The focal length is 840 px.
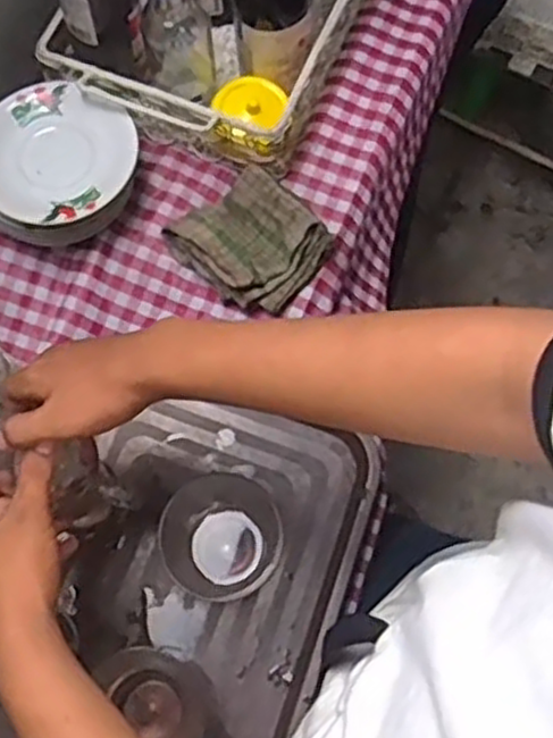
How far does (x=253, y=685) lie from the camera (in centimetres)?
71.1

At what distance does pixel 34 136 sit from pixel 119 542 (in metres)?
0.380

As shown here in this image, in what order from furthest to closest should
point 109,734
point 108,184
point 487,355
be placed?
point 108,184, point 109,734, point 487,355

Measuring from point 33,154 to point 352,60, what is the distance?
34.8 centimetres

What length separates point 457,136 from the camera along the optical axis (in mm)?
1681

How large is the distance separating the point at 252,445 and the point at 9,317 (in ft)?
0.875

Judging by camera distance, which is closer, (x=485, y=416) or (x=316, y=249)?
(x=485, y=416)

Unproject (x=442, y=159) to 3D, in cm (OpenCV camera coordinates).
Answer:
(34.0, -43.1, 171.0)

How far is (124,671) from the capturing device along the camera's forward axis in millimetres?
705

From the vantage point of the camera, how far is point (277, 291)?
771 mm

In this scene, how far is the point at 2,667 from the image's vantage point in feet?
1.536

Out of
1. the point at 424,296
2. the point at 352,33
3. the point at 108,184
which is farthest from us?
the point at 424,296

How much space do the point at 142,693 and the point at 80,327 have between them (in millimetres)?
326

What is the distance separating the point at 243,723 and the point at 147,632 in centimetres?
10.8

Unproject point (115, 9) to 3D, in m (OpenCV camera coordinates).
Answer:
(-0.146, -0.325, 0.737)

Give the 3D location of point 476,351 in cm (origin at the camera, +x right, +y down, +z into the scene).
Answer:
(9.4, -0.9, 39.6)

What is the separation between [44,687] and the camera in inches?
17.91

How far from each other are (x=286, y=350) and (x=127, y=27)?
0.459 meters

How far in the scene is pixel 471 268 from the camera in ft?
5.566

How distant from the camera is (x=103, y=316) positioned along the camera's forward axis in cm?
79.8

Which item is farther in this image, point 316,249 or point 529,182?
point 529,182

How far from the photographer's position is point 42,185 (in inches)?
29.57

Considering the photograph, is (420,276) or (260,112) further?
(420,276)
